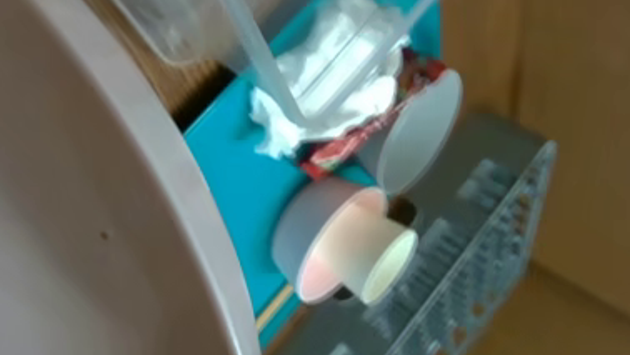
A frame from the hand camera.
Comparing the point at (259,204) and the point at (562,77), the more distant object is the point at (562,77).
Between the point at (572,157) and the point at (435,215), the nearer to the camera turns out to be the point at (435,215).
The point at (530,310) sits 118 cm from the camera.
Going straight from the point at (435,215) to the point at (530,310) covers 64 cm.
The camera depth at the point at (594,214) is 91 cm.
Seen from the camera, the point at (432,67) lies at a depth of 44 cm.
